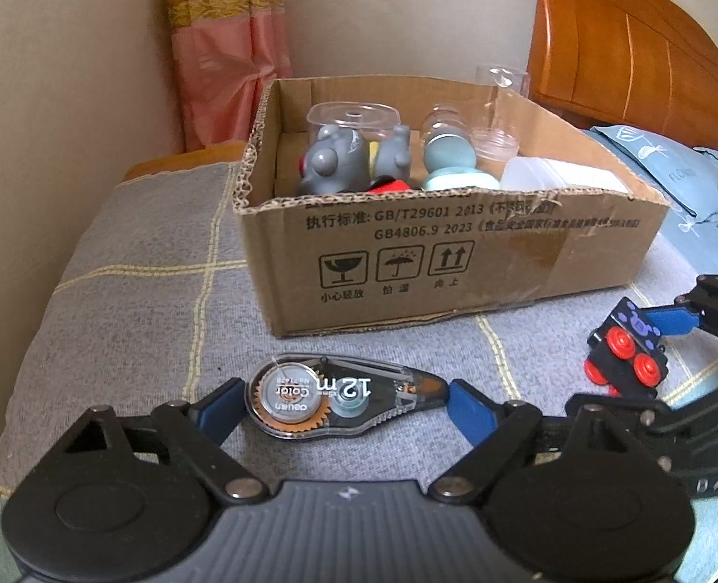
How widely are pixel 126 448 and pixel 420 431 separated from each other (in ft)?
0.377

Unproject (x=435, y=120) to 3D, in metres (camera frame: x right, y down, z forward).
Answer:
(0.060, -0.134, 0.253)

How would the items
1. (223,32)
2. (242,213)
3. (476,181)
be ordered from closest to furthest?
(242,213) → (476,181) → (223,32)

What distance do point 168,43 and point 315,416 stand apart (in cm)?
73.9

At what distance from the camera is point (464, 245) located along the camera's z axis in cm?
14.9

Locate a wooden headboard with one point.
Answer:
[639, 51]

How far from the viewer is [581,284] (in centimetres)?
18.9

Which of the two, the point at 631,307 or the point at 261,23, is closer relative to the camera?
the point at 631,307

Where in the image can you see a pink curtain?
[224, 51]

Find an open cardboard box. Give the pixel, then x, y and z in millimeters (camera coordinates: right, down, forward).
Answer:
(448,266), at (40, -12, 157)

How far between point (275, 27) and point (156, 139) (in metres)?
0.306

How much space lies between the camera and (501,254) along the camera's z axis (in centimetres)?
15.7

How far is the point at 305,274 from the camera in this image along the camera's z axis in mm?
144

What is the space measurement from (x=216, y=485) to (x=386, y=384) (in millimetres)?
90

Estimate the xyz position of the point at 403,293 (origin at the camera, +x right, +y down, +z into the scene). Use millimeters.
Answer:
(20, 1, 164)

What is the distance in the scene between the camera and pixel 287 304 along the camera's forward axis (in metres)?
0.154

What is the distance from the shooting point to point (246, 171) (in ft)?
0.451

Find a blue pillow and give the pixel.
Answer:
(662,170)

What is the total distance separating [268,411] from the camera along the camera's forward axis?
131 mm

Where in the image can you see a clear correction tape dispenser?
(334, 399)

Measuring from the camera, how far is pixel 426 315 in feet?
0.596

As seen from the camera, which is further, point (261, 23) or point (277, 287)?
point (261, 23)
